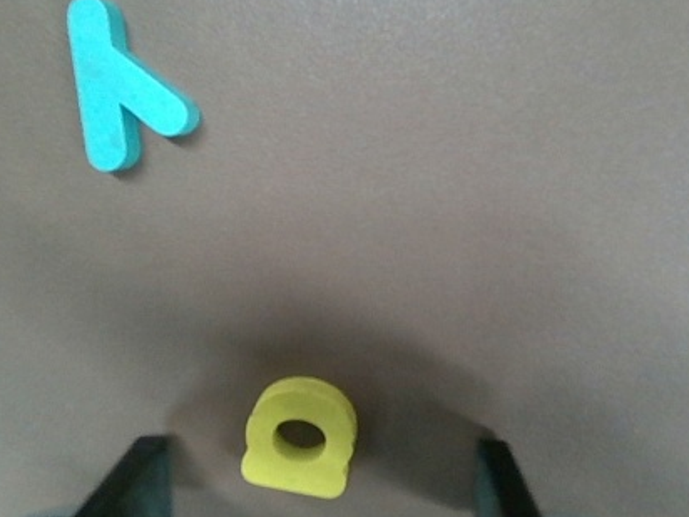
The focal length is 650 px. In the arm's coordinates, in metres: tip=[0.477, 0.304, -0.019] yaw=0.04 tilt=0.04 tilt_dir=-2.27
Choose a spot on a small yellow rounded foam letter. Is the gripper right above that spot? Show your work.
Small yellow rounded foam letter: at (300, 435)
Where the gripper would land: (327, 465)
Error right in the image ≈ -0.005 m
Error up in the image ≈ 0.013 m
Image right, in the arm's axes = (cos(yaw), sin(yaw)) = (cos(0.04), sin(0.04)) = (0.999, 0.040)
Image up, in the arm's axes = (-sin(yaw), cos(yaw)) = (-0.040, 0.999)
Move = error right × image right + error up × image up = -0.005 × (0.999, 0.040) + 0.013 × (-0.040, 0.999) = (-0.006, 0.013) m
New position = tip + move = (0.477, 0.304) + (-0.006, 0.013) = (0.471, 0.317) m
Length of the move = √((-0.006)² + 0.013²) = 0.014 m
Lined up (within 0.02 m)? 0.014 < 0.02, so yes
